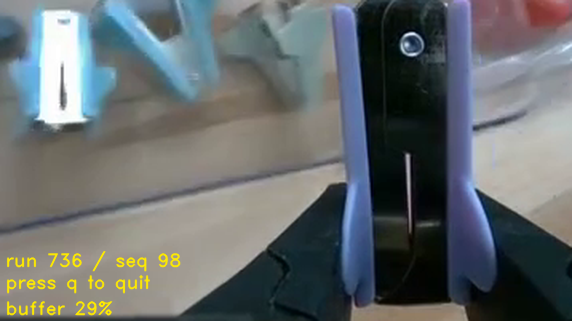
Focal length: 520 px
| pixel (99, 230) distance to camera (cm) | 22 |
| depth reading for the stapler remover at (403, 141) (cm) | 9 |
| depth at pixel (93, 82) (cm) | 21 |
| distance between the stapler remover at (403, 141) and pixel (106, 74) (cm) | 15 |
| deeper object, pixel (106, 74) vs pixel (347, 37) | pixel (106, 74) |
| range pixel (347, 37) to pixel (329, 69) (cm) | 21 |
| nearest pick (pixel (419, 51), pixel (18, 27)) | pixel (419, 51) |
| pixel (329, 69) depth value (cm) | 29 |
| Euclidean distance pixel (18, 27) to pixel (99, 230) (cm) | 9 |
